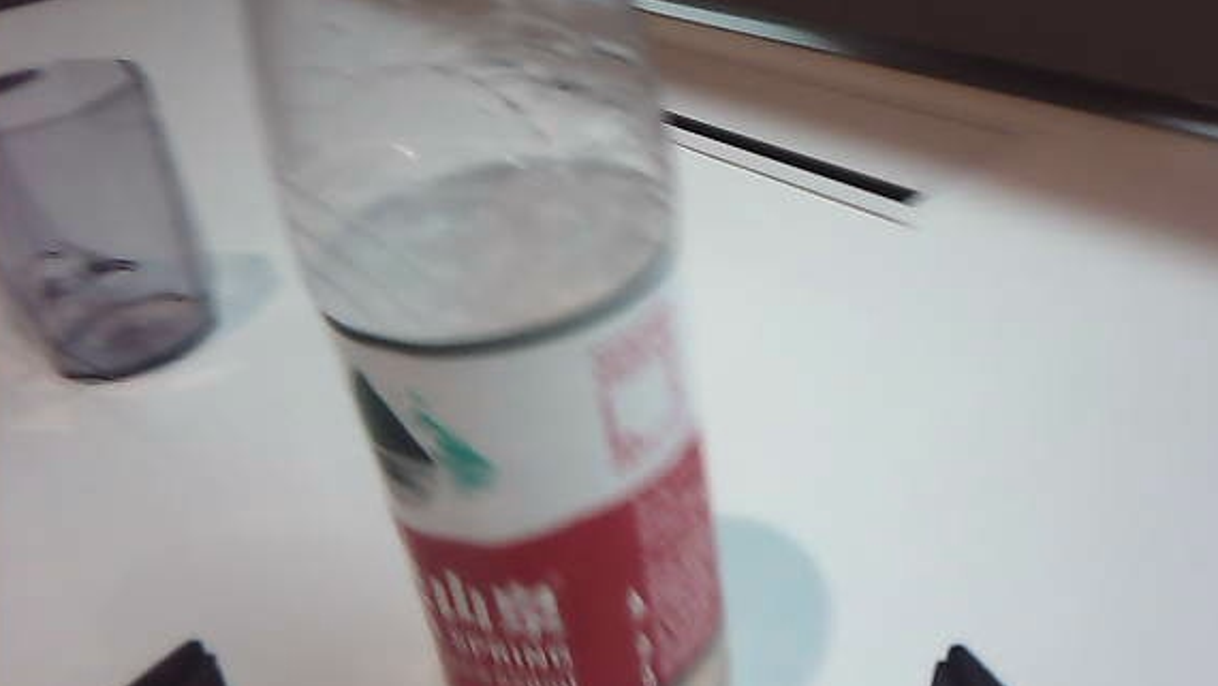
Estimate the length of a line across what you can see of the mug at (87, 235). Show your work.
Physical size ~ 12.6 cm
Endpoints: (35, 68), (132, 375)
Size in pixels = sqrt((132 - 35)**2 + (375 - 68)**2) = 322 px
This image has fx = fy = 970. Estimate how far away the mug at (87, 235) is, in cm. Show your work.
Distance from the camera = focal length * physical size / size in pixels = 970 * 12.6 / 322 = 38.0 cm
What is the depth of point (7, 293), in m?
0.358
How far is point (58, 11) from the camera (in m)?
0.925
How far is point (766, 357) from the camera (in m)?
0.352
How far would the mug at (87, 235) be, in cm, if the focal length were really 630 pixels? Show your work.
Distance from the camera = focal length * physical size / size in pixels = 630 * 12.6 / 322 = 24.7 cm
